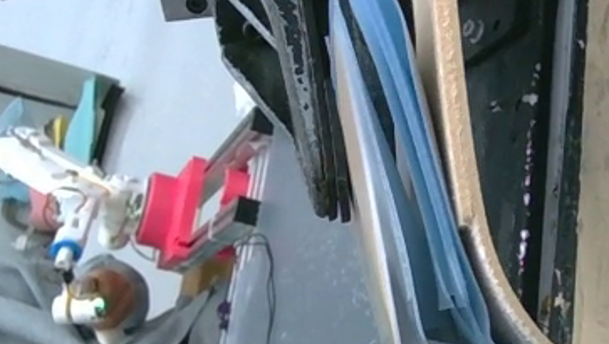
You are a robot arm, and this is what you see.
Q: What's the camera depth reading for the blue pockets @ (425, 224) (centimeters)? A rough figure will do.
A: 11 centimeters
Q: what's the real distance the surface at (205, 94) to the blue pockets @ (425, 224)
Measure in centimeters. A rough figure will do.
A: 275 centimeters
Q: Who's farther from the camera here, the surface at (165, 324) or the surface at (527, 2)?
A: The surface at (165, 324)
